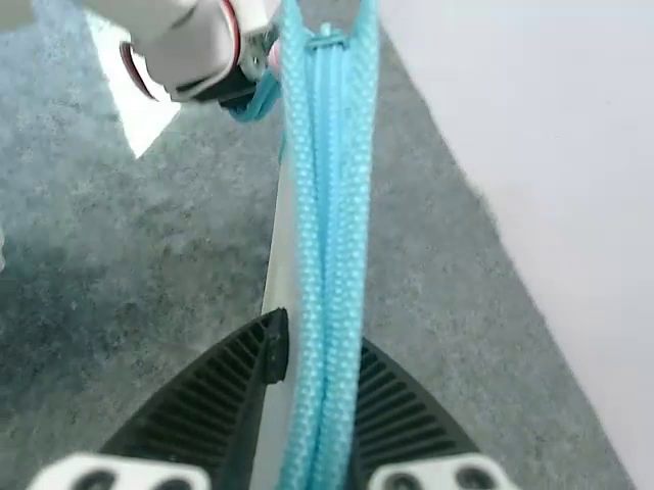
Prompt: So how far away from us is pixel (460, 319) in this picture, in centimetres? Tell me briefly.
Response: Close to 49.1 centimeters.

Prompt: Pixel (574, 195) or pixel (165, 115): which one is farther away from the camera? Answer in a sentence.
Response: Pixel (574, 195) lies farther out.

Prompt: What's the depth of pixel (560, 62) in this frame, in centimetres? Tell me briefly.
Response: 46.7 centimeters, roughly.

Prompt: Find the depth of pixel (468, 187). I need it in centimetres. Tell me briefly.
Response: Close to 57.8 centimeters.

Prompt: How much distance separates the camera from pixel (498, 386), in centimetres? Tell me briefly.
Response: About 47.9 centimeters from the camera.

